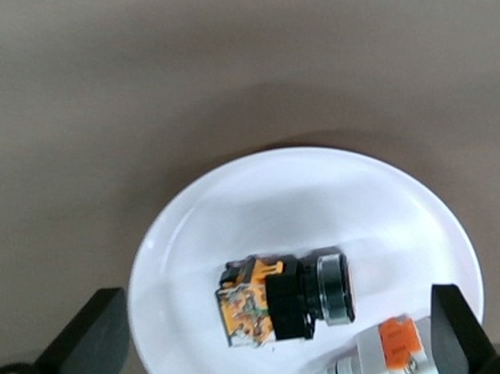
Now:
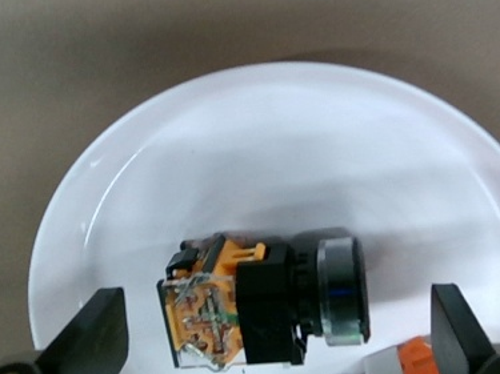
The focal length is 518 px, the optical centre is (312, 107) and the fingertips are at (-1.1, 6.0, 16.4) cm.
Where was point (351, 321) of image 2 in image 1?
[341, 308]
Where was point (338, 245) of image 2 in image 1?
[330, 259]
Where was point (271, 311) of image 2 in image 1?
[289, 306]
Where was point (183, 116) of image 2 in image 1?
[221, 182]
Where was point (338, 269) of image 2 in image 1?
[330, 276]
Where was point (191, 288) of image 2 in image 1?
[237, 294]
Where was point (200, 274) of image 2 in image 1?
[242, 285]
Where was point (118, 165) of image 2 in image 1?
[180, 217]
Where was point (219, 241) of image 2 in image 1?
[251, 261]
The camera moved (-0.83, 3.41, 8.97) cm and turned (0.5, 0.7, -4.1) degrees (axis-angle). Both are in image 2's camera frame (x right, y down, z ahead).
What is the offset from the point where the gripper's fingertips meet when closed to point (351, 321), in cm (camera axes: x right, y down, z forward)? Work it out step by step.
Match in image 1: (341, 308)
Lens distortion: small
With the camera's turn undone = (341, 308) rotated by (-0.5, -0.7, 4.1) degrees = (320, 314)
Shift in x = 320 − 351 = -31 px
Pixels from centre = 320 − 312 = 8 px
Depth = (focal length × move right − pixels from centre × move ahead) ÷ shift = (518 × (-0.83) − 8 × 8.97) ÷ (-31) = (-429.94 − 71.76) ÷ (-31) = -501.7 ÷ (-31) = 16.2 cm
Right of the camera = (x − centre x) × depth ÷ focal length = (351 − 312) × 16.2 ÷ 518 = 1.2 cm
Down from the camera = (y − centre y) × depth ÷ focal length = (321 − 107) × 16.2 ÷ 518 = 6.7 cm
Offset = (right, down, depth) − fingertips = (1.2, 6.7, 16.2) − (-1.1, 6.0, 16.4) = (2.3, 0.7, -0.2) cm
Would the fingertips close on that exact spot? maybe
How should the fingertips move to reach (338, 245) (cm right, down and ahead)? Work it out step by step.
Match in image 1: (330, 259)
Lens distortion: small
With the camera's turn undone = (330, 259) rotated by (-0.5, -0.7, 4.1) degrees = (313, 265)
Shift in x = 313 − 338 = -25 px
Pixels from centre = 313 − 312 = 1 px
Depth = (focal length × move right − pixels from centre × move ahead) ÷ shift = (518 × (-0.83) − 1 × 8.97) ÷ (-25) = (-429.94 − 8.97) ÷ (-25) = -438.91 ÷ (-25) = 17.6 cm
Right of the camera = (x − centre x) × depth ÷ focal length = (338 − 312) × 17.6 ÷ 518 = 0.9 cm
Down from the camera = (y − centre y) × depth ÷ focal length = (245 − 107) × 17.6 ÷ 518 = 4.7 cm
Offset = (right, down, depth) − fingertips = (0.9, 4.7, 17.6) − (-1.1, 6.0, 16.4) = (2.0, -1.3, 1.2) cm
Would the fingertips close on that exact spot? maybe
